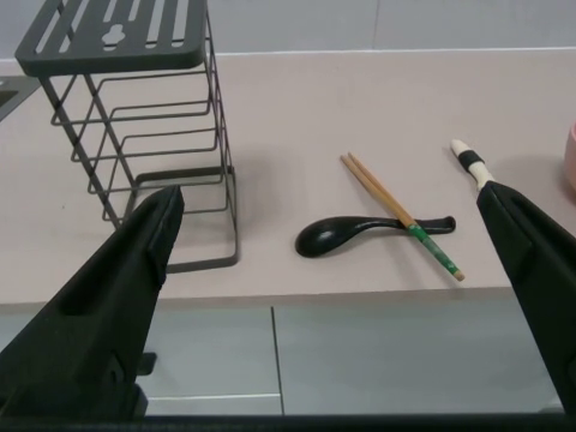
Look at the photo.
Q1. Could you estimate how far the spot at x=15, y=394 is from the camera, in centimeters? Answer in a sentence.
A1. The camera is separated from the spot at x=15, y=394 by 6.3 centimeters.

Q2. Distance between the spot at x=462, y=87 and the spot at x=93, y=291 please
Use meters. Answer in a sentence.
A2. From the spot at x=462, y=87 to the spot at x=93, y=291 it is 0.707 meters.

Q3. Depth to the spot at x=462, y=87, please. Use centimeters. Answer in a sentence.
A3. In camera coordinates, the spot at x=462, y=87 has a depth of 65.8 centimeters.

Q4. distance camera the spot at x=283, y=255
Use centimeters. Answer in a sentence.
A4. Relative to the camera, the spot at x=283, y=255 sits at a depth of 38.0 centimeters.

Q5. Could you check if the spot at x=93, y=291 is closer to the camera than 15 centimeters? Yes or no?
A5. yes

